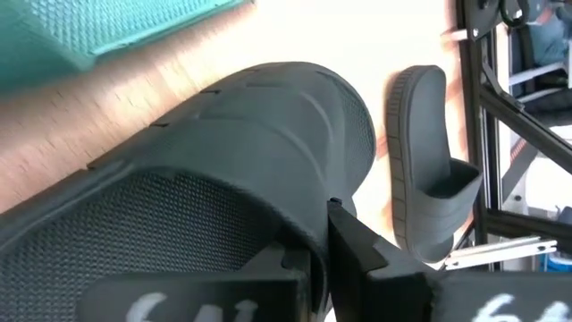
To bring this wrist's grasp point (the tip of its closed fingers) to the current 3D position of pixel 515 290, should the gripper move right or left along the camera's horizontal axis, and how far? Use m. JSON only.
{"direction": "right", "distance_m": 0.017}

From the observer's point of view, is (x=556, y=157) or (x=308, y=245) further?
(x=556, y=157)

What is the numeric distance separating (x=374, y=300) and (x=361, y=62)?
25.0cm

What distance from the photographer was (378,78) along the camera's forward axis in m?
0.29

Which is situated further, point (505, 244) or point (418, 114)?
point (505, 244)

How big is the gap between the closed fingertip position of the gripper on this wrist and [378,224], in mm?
230

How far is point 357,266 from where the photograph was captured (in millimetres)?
62

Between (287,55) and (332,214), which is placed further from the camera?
(287,55)

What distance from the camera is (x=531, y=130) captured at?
382 mm

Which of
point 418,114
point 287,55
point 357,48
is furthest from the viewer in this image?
point 418,114

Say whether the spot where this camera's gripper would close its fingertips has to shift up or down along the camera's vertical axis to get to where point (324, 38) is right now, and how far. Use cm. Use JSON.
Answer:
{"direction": "up", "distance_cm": 12.2}

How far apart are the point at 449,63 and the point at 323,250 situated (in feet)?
1.29

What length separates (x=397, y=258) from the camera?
6.3cm

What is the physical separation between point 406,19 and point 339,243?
307mm

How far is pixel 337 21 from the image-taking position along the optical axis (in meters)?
0.24

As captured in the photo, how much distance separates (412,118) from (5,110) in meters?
0.29

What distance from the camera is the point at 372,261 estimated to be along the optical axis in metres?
0.06

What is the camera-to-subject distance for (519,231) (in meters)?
0.46

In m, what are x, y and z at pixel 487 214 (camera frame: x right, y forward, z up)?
(0.343, 0.496, -0.087)

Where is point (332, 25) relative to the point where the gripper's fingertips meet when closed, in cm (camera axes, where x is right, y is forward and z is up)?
(2.6, 13.0, 13.4)

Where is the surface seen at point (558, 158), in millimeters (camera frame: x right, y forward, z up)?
(350, 373, 7)

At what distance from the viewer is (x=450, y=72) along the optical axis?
379 mm

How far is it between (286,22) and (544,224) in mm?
495

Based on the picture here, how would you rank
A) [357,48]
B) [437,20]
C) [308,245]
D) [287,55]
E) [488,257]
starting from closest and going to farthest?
1. [308,245]
2. [287,55]
3. [357,48]
4. [437,20]
5. [488,257]

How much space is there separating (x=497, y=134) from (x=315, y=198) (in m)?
0.50

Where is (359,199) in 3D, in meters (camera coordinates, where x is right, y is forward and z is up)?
(0.070, 0.289, -0.036)

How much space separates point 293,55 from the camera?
0.716ft
